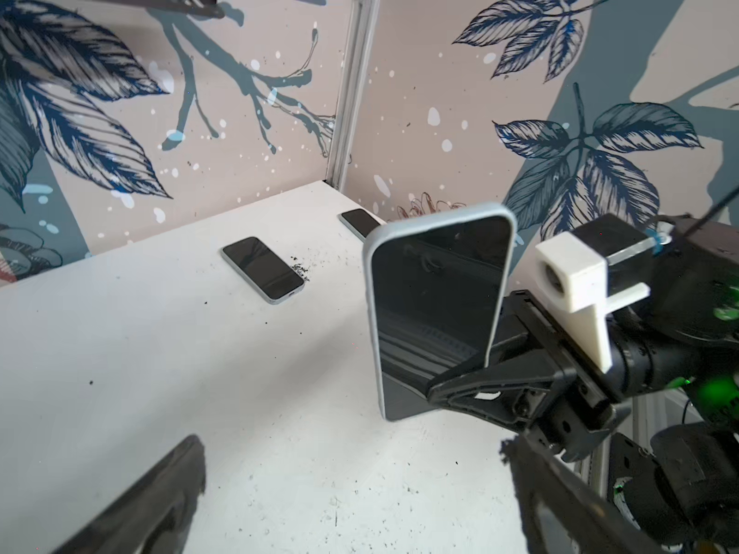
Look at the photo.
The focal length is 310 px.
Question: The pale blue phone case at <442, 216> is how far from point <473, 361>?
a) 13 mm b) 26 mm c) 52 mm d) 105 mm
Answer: d) 105 mm

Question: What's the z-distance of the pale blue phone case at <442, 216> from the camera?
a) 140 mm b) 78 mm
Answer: a) 140 mm

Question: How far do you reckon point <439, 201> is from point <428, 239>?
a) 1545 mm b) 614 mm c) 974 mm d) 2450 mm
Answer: b) 614 mm

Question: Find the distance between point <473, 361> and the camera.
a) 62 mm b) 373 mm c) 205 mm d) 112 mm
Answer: c) 205 mm

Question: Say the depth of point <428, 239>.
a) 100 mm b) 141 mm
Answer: b) 141 mm

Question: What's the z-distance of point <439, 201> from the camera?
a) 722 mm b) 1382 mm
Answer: a) 722 mm

